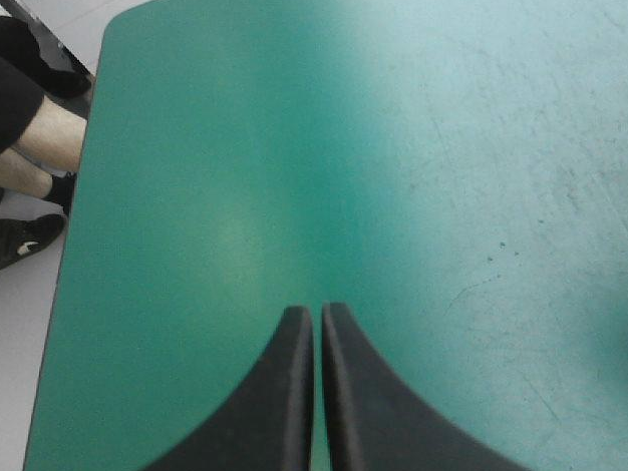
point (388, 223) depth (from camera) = 0.376 meters.
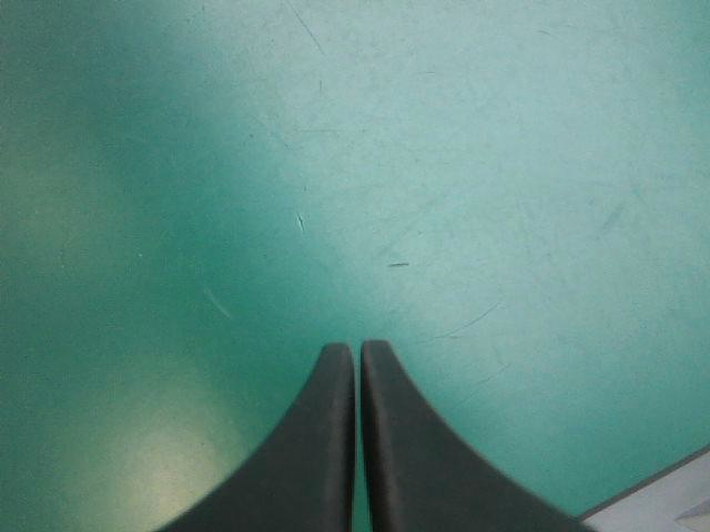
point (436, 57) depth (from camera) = 0.278 meters.
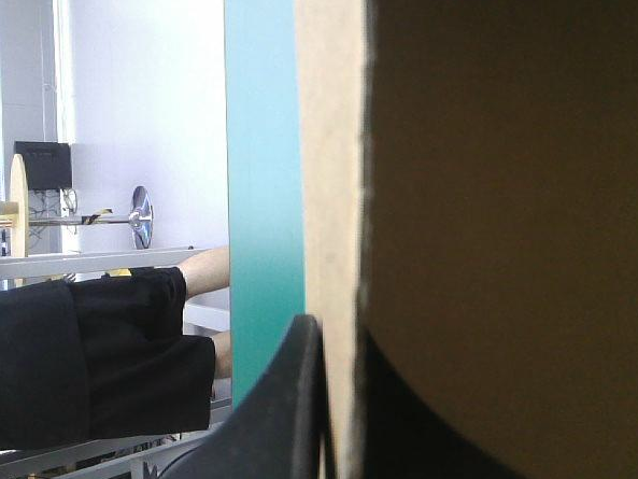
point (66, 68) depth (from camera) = 4.032 meters.
